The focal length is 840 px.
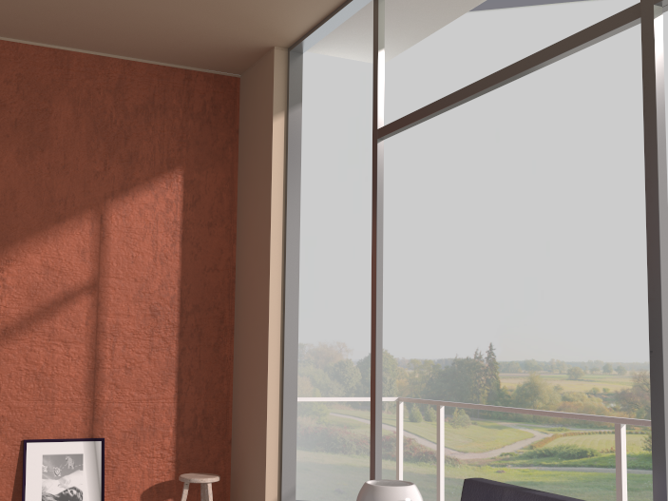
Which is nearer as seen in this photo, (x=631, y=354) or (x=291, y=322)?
(x=291, y=322)

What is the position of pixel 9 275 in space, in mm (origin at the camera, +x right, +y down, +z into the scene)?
(-1871, 141, 4756)

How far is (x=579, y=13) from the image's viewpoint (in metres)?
21.7

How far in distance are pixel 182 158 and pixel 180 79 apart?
0.51 meters

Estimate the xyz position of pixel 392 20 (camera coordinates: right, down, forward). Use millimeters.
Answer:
(320, -1258, 4678)

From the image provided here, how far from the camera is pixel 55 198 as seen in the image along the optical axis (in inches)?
194

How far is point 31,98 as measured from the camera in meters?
4.93

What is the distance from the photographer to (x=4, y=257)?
476 centimetres

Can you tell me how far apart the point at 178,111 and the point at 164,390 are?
1.75m

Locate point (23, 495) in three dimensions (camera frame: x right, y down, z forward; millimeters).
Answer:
(-1735, 1370, 4585)

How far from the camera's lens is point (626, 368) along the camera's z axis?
20.4 m

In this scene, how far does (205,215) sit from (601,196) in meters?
17.3

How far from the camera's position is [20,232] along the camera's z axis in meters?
4.81

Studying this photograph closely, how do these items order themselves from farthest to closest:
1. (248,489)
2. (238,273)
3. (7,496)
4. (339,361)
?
(339,361) → (238,273) → (248,489) → (7,496)

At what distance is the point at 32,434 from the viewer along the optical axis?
4.72 metres

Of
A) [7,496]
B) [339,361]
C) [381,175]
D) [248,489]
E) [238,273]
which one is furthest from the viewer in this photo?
[339,361]

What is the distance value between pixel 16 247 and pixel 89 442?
121 centimetres

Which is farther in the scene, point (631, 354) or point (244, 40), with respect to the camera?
point (631, 354)

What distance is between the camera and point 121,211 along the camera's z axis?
510 cm

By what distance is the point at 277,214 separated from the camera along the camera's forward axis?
4.93 metres

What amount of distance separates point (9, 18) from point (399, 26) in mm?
2166

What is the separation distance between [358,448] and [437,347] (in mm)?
3274

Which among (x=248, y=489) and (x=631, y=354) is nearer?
(x=248, y=489)
